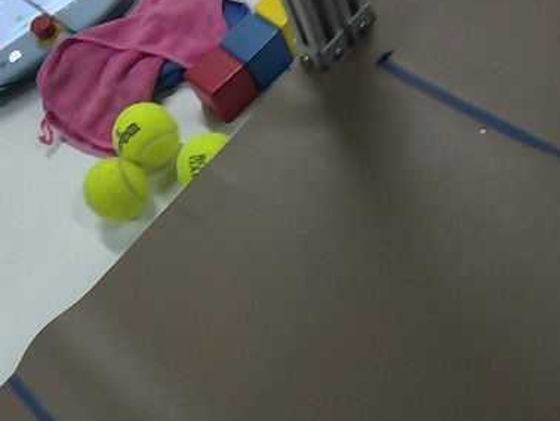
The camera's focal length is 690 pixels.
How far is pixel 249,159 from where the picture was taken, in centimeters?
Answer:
About 57.4cm.
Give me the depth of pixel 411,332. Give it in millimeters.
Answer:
About 464mm.
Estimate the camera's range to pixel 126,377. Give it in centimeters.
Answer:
About 51.2cm.
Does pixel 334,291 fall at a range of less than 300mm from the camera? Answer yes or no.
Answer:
No.
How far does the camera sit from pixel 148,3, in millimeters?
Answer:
About 827mm.
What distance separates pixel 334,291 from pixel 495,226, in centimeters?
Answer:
About 12.2cm.
